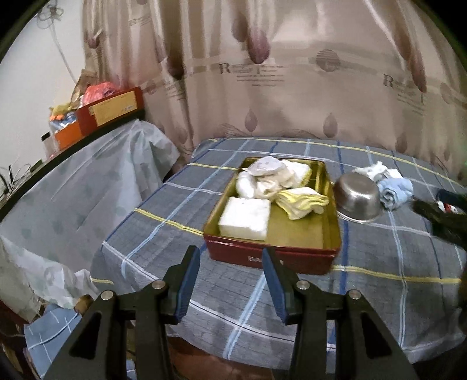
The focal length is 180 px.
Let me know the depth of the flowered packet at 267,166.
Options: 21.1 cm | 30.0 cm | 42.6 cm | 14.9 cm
30.0 cm
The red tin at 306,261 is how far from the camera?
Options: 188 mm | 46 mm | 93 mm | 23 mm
188 mm
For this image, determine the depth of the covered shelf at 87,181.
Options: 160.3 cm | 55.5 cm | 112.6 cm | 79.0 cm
55.5 cm
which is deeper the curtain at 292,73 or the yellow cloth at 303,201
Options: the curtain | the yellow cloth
the curtain
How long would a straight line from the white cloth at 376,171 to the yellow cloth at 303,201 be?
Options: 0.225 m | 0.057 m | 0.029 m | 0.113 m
0.225 m
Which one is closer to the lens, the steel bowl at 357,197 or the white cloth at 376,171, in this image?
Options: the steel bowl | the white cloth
the steel bowl
